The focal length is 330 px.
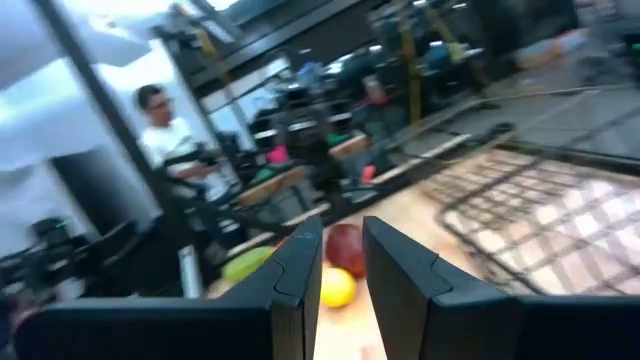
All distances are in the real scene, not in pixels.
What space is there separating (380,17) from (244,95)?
78.87 inches

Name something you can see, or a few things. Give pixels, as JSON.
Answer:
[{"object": "person", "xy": [160, 130]}]

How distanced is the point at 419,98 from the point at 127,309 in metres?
4.59

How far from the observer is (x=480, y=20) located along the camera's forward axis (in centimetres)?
447.1

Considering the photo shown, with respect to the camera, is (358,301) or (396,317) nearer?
(396,317)

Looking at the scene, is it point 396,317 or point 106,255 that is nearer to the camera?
point 396,317

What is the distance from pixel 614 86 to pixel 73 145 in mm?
4116

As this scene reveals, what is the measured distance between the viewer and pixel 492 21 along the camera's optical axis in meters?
4.51

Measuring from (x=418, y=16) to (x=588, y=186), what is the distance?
4471mm

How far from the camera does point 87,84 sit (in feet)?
2.25

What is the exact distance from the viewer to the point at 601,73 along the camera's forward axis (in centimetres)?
322.0

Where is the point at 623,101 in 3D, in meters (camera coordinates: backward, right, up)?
(-2.487, 2.339, 0.591)

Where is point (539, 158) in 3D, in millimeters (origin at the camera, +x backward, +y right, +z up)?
(-574, 390, 35)

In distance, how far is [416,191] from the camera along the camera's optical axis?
27.69 inches

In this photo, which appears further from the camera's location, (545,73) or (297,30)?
(545,73)

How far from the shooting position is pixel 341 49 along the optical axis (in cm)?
400.9

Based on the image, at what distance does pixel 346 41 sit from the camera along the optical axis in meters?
4.02

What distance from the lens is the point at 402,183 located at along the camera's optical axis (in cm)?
75.8
